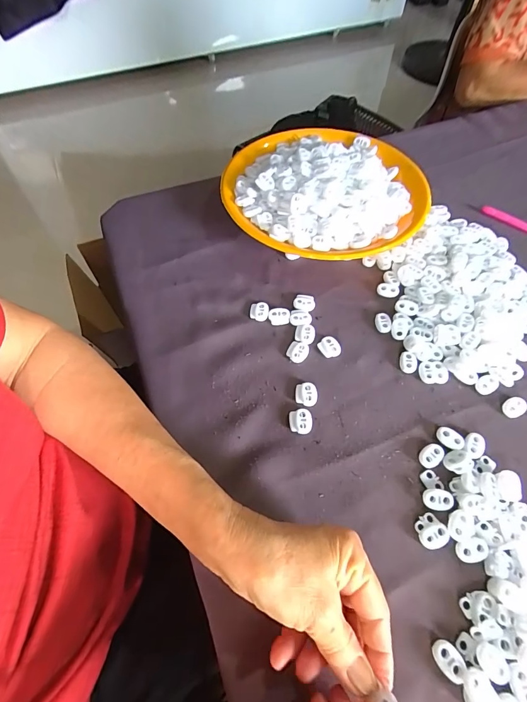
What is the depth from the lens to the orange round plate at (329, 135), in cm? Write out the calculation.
Edges: (220, 196), (432, 196)
True size across the line of sight ≈ 25.7 cm
Apparent size = 432 - 220 = 212 px
Focal length ≈ 350 px
Distance = focal length · true size / apparent size = 350 · 25.7 / 212 = 42.4 cm
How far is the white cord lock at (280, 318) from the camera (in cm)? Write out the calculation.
Edges: (268, 316), (289, 316)
True size across the line of sight ≈ 2.2 cm
Apparent size = 289 - 268 = 21 px
Distance = focal length · true size / apparent size = 350 · 2.2 / 21 = 36.7 cm
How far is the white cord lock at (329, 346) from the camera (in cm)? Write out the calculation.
Edges: (317, 347), (341, 347)
True size across the line of sight ≈ 2.3 cm
Apparent size = 341 - 317 = 24 px
Distance = focal length · true size / apparent size = 350 · 2.3 / 24 = 33.5 cm
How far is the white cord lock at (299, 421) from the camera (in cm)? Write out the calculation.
Edges: (300, 408), (300, 435)
True size across the line of sight ≈ 2.3 cm
Apparent size = 435 - 408 = 27 px
Distance = focal length · true size / apparent size = 350 · 2.3 / 27 = 29.8 cm
